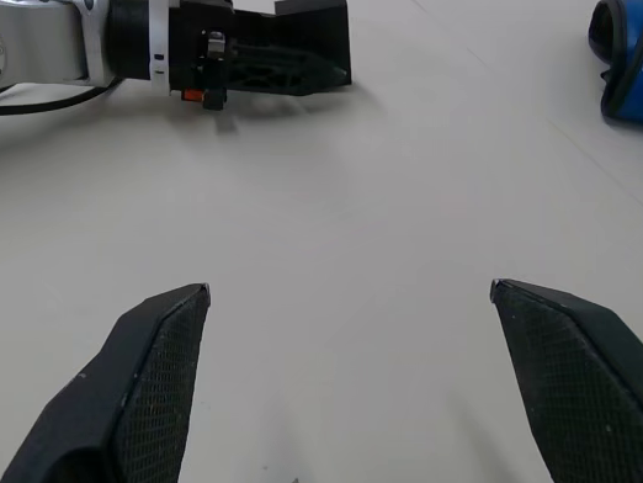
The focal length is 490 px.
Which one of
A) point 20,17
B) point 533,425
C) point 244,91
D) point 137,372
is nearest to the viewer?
point 137,372

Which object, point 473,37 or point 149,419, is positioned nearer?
point 149,419

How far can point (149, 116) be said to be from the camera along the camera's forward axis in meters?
0.306

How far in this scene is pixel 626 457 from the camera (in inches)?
2.48

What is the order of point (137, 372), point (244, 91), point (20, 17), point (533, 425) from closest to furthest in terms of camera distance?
point (137, 372)
point (533, 425)
point (20, 17)
point (244, 91)

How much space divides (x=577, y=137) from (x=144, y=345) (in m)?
0.322

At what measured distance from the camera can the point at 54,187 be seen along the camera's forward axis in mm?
263

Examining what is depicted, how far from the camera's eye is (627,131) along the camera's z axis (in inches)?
12.81

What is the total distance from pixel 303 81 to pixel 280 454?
0.739 ft

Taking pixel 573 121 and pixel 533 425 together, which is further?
pixel 573 121

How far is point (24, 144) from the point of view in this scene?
284 mm

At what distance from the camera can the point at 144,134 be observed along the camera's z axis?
29.4cm

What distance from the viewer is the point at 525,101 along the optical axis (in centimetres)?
34.1

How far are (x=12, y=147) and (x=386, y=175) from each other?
0.725 feet

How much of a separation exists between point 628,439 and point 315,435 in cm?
12.9

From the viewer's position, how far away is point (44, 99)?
31.3cm

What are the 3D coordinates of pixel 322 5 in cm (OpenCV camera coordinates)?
(0.0, -14.0, 29.2)

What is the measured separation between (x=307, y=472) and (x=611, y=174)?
249 mm

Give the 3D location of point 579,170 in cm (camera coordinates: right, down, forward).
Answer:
(15.3, -4.2, 29.6)

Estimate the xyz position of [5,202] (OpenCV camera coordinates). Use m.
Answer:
(-0.170, -0.021, 0.255)

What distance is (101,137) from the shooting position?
0.954 ft

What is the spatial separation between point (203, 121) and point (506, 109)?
0.200 metres

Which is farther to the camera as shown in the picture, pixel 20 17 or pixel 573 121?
pixel 573 121
